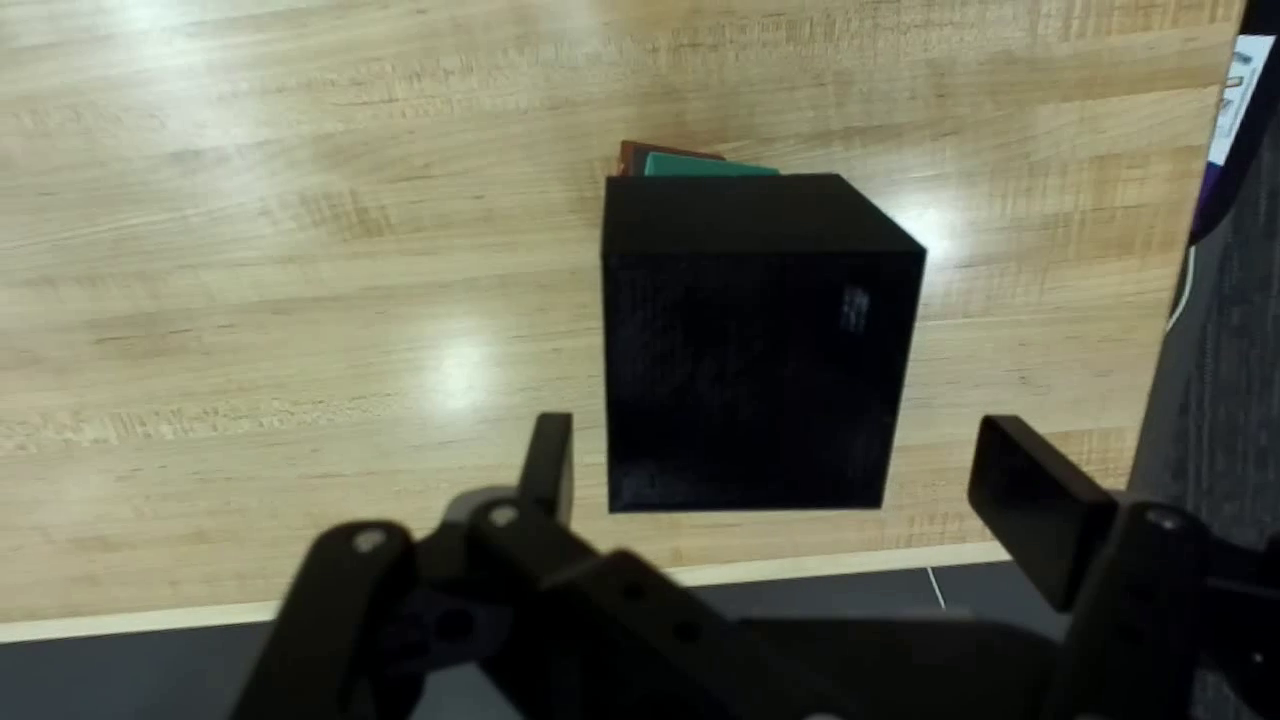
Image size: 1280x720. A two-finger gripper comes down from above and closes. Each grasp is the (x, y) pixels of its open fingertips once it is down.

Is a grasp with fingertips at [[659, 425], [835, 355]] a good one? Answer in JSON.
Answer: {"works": false, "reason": "too_narrow"}

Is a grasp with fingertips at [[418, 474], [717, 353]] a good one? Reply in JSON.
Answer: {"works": false, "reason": "finger_hits_object"}

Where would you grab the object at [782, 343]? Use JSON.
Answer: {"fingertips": [[562, 391], [914, 360]]}

